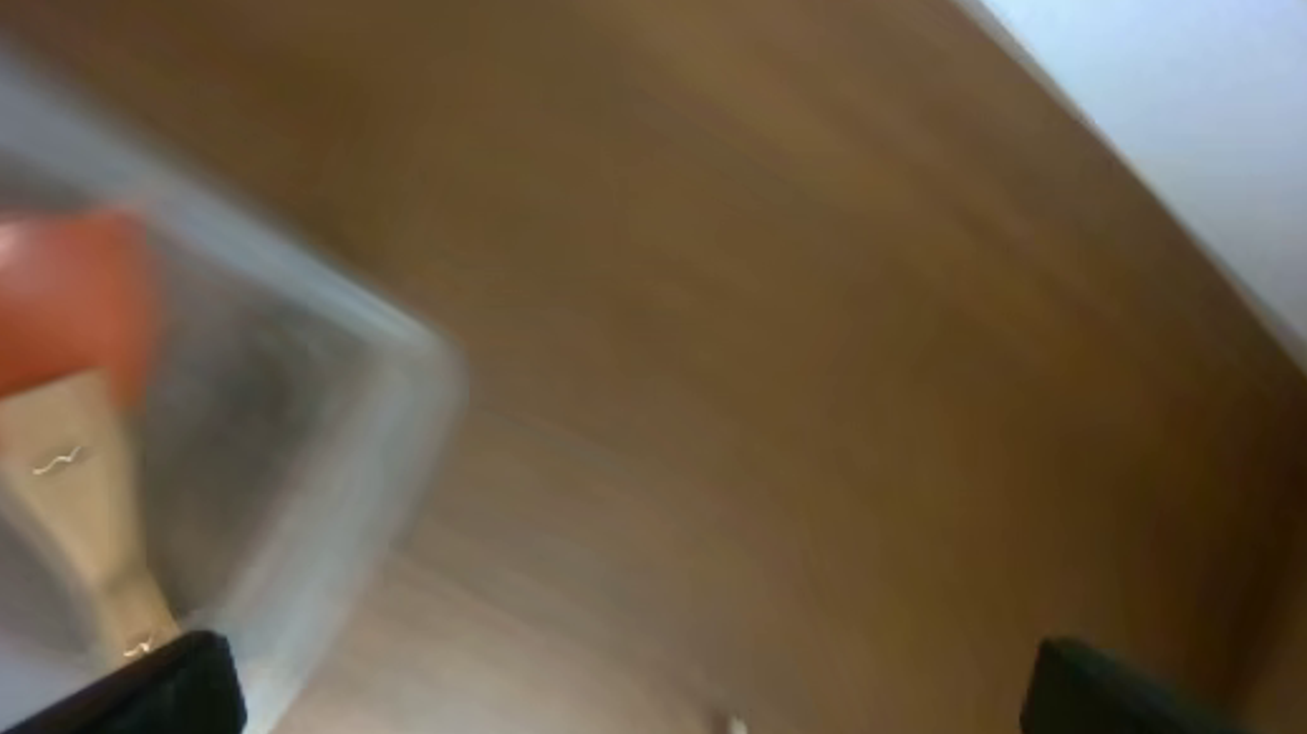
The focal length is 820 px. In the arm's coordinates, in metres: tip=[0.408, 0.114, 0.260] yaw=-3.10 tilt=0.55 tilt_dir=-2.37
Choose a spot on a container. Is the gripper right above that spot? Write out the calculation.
Container: at (291, 427)
Going straight down, the gripper lands at: (355, 414)
Gap right in the image ≈ -0.025 m
Gap up in the image ≈ -0.004 m
Image right, in the arm's axes = (cos(yaw), sin(yaw)) = (cos(-3.10), sin(-3.10)) = (-0.999, -0.042)
Image up, in the arm's axes = (-sin(yaw), cos(yaw)) = (0.042, -0.999)
Move = gap right · image right + gap up · image up = -0.025 · (-0.999, -0.042) + (-0.004) · (0.042, -0.999) = (0.025, 0.005) m
New position = tip + move = (0.408, 0.114) + (0.025, 0.005) = (0.433, 0.119) m
Length of the move = √(0.025² + 0.005²) = 0.025 m
Lined up (within 0.02 m)? 0.025 ≥ 0.02, so no
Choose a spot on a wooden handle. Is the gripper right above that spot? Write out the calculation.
Wooden handle: at (61, 462)
Going straight down, the gripper lands at: (355, 414)
Gap right in the image ≈ -0.100 m
Gap up in the image ≈ -0.010 m
Image right, in the arm's axes = (cos(yaw), sin(yaw)) = (cos(-3.10), sin(-3.10)) = (-0.999, -0.042)
Image up, in the arm's axes = (-sin(yaw), cos(yaw)) = (0.042, -0.999)
Move = gap right · image right + gap up · image up = -0.100 · (-0.999, -0.042) + (-0.010) · (0.042, -0.999) = (0.099, 0.014) m
New position = tip + move = (0.408, 0.114) + (0.099, 0.014) = (0.507, 0.128) m
Length of the move = √(0.099² + 0.014²) = 0.100 m
Lined up (within 0.02 m)? 0.100 ≥ 0.02, so no
